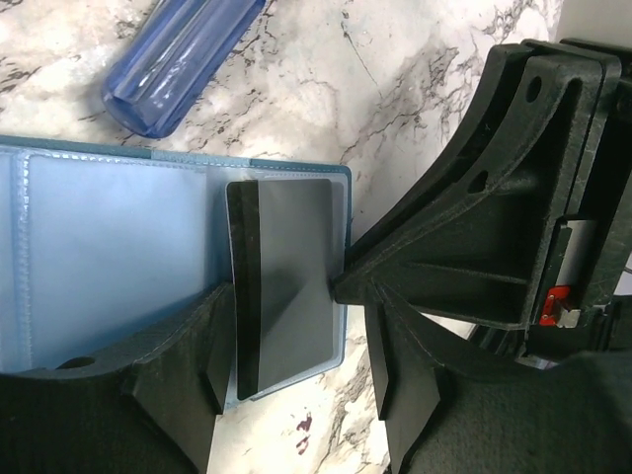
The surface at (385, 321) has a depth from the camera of 5 inches.
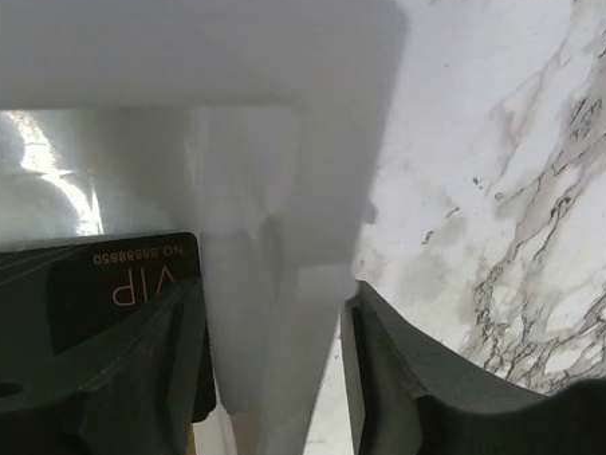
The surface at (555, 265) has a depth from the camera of 9 inches.
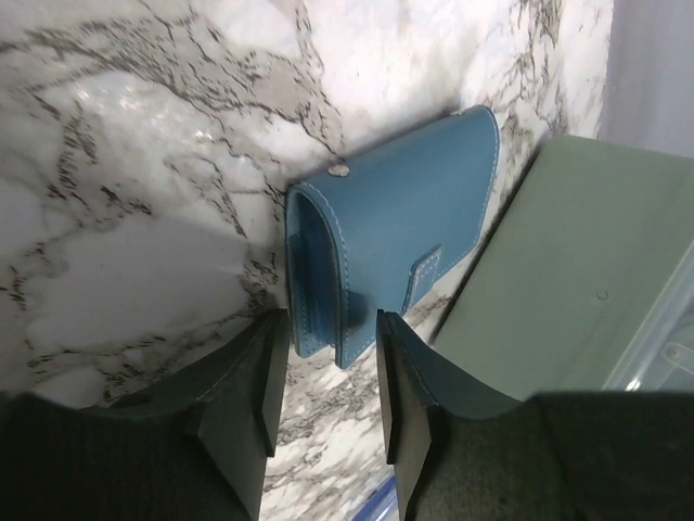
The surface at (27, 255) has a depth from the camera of 3 inches.
